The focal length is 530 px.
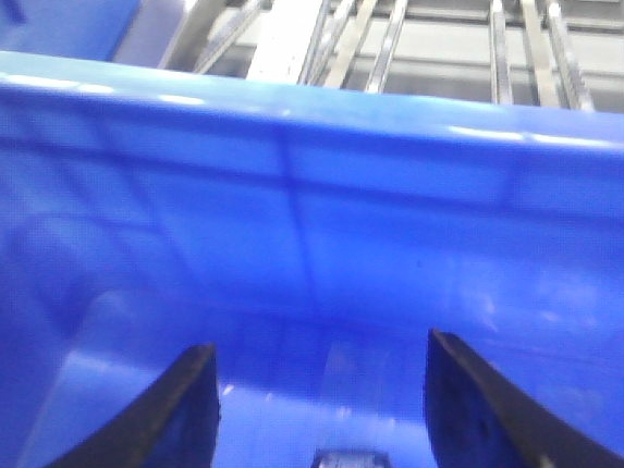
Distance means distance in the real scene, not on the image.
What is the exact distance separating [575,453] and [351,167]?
0.112 meters

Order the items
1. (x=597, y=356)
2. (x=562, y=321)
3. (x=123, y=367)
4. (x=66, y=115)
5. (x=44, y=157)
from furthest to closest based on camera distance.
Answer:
(x=123, y=367)
(x=597, y=356)
(x=562, y=321)
(x=44, y=157)
(x=66, y=115)

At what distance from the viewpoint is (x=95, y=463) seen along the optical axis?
7.2 centimetres

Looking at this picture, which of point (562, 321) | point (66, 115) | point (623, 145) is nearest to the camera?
point (623, 145)

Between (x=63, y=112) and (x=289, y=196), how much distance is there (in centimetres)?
7.9

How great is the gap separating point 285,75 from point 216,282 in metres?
0.201

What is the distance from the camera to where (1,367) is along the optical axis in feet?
0.813

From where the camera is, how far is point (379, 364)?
278 mm

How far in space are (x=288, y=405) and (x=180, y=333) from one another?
0.235ft

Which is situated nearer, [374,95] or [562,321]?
[374,95]

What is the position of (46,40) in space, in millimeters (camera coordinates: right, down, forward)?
(-164, -119, 332)

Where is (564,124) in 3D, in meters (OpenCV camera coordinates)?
(0.069, -0.030, 0.149)

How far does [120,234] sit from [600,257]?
196 millimetres

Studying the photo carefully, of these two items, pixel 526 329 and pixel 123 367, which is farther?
pixel 123 367

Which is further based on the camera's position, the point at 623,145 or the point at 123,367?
the point at 123,367

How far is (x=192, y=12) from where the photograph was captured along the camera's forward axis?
1.398ft

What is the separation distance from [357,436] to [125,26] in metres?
0.343

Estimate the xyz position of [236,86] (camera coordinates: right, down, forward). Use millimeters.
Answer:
(-23, -45, 164)

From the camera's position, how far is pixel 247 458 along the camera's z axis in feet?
0.849

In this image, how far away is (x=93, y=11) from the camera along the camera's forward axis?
0.374 meters

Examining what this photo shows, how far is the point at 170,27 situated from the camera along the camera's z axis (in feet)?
1.357

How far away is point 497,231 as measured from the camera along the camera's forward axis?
0.183 metres

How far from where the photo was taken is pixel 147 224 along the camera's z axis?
23.2 centimetres
